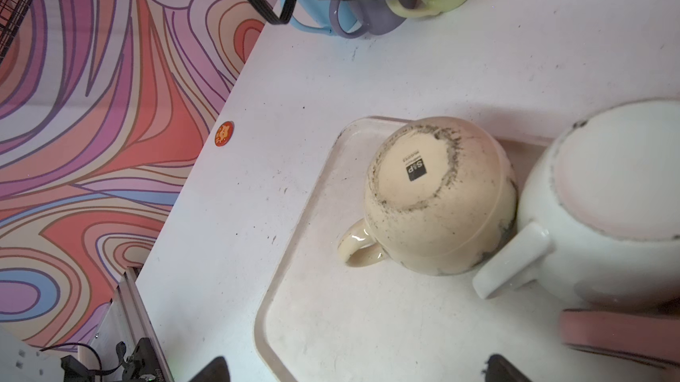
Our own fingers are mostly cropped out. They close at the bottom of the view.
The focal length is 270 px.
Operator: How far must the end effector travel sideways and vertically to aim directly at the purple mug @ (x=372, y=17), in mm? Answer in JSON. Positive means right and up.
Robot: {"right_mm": 27, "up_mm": 144}
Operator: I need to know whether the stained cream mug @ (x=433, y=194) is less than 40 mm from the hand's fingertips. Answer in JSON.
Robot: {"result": false}
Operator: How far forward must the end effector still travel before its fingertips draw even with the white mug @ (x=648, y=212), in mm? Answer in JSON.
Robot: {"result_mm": 16}
